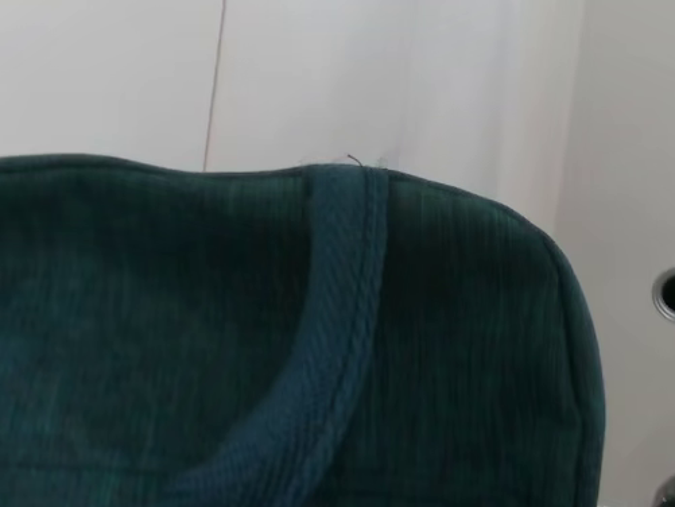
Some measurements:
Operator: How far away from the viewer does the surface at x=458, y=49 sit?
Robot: 1.092 m.
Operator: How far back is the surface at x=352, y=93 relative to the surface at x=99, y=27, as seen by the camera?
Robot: 0.301 m.
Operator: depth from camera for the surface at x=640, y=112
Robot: 1.577 m.
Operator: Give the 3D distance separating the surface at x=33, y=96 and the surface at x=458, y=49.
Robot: 0.694 m.
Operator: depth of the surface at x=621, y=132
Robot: 1.590 m.
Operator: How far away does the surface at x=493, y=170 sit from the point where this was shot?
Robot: 1.256 m.
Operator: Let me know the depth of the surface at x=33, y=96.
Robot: 0.520 m.
